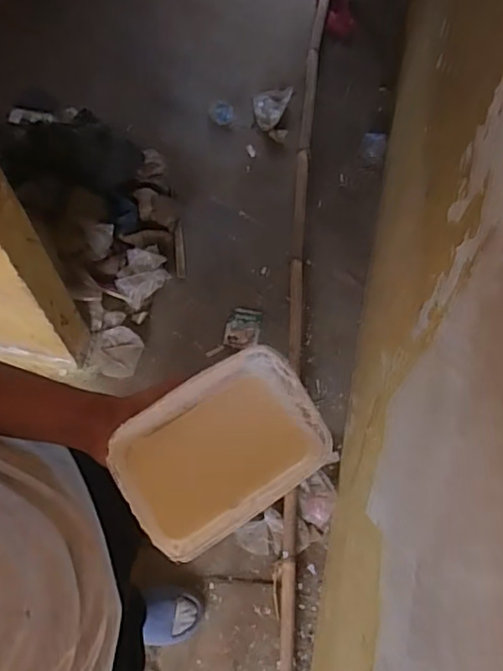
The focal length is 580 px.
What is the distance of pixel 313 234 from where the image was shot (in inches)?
68.10

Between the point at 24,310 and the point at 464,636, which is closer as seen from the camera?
the point at 464,636

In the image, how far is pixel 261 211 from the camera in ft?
5.754

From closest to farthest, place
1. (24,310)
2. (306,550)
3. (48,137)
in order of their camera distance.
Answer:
(24,310), (306,550), (48,137)

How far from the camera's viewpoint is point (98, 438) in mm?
492

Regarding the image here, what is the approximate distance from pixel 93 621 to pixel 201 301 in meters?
1.227

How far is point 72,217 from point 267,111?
2.348 feet

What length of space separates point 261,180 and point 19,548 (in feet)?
5.060

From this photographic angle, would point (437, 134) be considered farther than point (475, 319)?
Yes

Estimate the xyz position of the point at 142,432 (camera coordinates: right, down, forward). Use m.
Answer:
(-0.093, 0.083, 0.492)

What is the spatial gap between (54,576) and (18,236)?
0.774 meters

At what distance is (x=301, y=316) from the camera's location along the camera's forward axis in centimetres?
161.0

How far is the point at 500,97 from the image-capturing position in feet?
2.365

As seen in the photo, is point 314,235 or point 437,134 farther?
point 314,235

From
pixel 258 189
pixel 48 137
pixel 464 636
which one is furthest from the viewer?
pixel 258 189

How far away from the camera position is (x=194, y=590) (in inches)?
52.18

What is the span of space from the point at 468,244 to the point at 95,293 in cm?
100.3

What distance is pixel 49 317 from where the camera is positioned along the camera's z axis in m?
1.245

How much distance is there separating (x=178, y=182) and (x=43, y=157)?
1.305ft

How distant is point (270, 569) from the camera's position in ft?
4.419

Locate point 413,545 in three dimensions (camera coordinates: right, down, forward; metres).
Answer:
(0.195, 0.252, 0.693)

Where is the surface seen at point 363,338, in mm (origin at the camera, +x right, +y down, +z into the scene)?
(316, 9, 1657)

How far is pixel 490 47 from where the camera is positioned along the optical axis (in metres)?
1.098
